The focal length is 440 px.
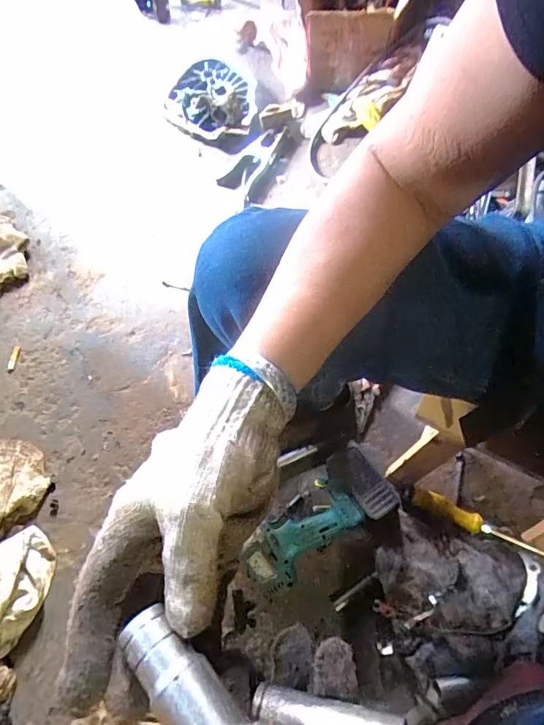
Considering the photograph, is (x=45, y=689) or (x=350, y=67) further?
(x=350, y=67)

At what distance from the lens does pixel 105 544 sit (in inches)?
9.18

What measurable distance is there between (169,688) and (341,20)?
94.2 centimetres

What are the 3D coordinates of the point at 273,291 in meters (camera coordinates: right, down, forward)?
(0.001, -0.046, 0.286)

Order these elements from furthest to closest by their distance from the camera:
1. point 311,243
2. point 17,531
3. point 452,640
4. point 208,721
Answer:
point 17,531, point 452,640, point 311,243, point 208,721

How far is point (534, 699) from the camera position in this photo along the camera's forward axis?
49.3 cm

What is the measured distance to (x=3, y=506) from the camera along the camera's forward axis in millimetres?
692

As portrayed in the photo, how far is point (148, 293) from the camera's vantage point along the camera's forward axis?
2.763ft

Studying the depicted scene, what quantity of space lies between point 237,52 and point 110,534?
0.979m

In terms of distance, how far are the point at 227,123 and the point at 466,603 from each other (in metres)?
0.923

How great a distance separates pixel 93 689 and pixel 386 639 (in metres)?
0.512

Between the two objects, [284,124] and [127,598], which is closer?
[127,598]

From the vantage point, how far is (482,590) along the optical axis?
59.2 centimetres

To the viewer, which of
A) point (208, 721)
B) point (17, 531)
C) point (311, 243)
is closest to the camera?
point (208, 721)

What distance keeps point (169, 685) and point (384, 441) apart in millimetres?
584

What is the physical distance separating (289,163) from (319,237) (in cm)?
68.4

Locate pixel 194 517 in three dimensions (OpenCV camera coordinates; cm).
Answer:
(-3.8, 7.7, 21.8)

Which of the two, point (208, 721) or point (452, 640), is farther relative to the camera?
point (452, 640)

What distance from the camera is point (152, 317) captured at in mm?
824

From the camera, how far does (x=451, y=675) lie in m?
0.583

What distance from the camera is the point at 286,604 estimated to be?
64.4 centimetres

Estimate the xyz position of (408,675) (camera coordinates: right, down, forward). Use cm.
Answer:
(18.3, 42.2, 59.3)

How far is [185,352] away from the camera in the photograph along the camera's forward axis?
2.607 ft
